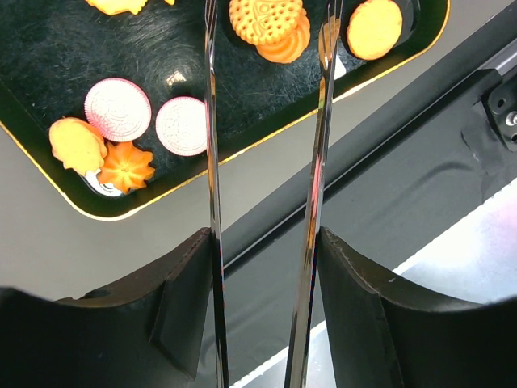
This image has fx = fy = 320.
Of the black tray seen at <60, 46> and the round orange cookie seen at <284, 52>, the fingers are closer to the round orange cookie.
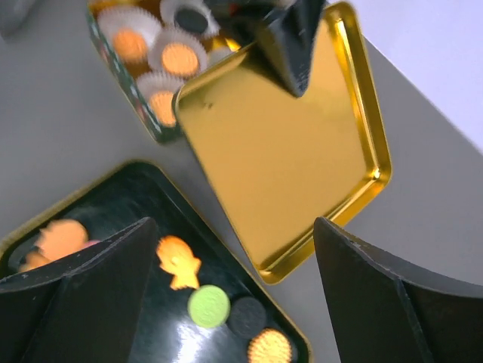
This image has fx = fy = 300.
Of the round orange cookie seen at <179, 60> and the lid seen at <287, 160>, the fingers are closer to the lid.
